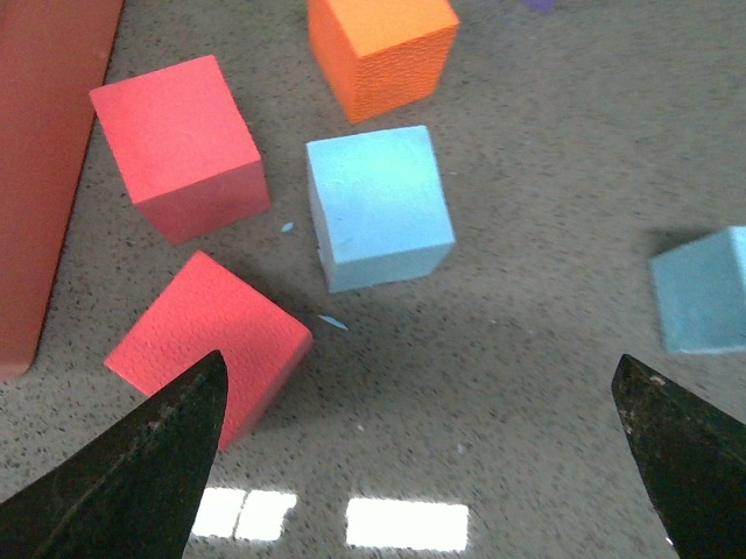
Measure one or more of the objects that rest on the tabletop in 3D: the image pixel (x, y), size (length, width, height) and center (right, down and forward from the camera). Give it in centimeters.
red cube: [185, 155]; [6.4, 5.8, 5.9]; [-9.3, -6.1, 23.8] cm
light blue cube: [379, 207]; [6.4, 6.0, 6.1]; [-0.1, -3.1, 24.1] cm

